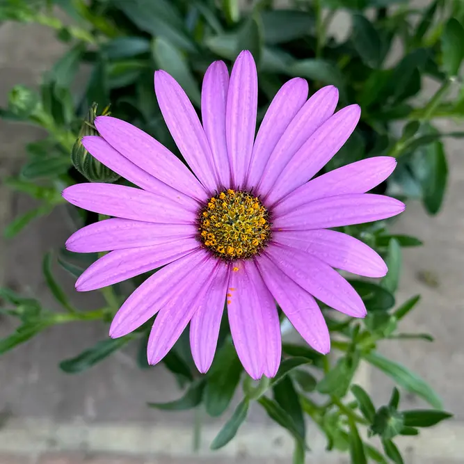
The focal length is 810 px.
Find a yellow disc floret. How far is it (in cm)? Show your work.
Pixel: (234, 225)
Edge pixels: (199, 216), (270, 234)
Apparent span = sqrt((270 - 199)**2 + (234 - 216)**2) = 73 px
Actual span ~ 1.5 cm
Depth = focal length * actual span / apparent span = 810 * 1.5 / 73 = 16.6 cm
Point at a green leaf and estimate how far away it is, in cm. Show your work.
Pixel: (405, 378)
Edge pixels: (364, 354), (441, 403)
Apparent span = sqrt((441 - 364)**2 + (403 - 354)**2) = 91 px
Actual span ~ 2.2 cm
Depth = focal length * actual span / apparent span = 810 * 2.2 / 91 = 19.6 cm
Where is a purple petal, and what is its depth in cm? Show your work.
Pixel: (241, 115)
Edge pixels: (238, 186), (245, 50)
Apparent span = sqrt((245 - 238)**2 + (186 - 50)**2) = 136 px
Actual span ~ 2.5 cm
Depth = focal length * actual span / apparent span = 810 * 2.5 / 136 = 14.9 cm
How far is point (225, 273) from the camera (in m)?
0.160
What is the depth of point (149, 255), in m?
0.147
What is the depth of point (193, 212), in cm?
16.4
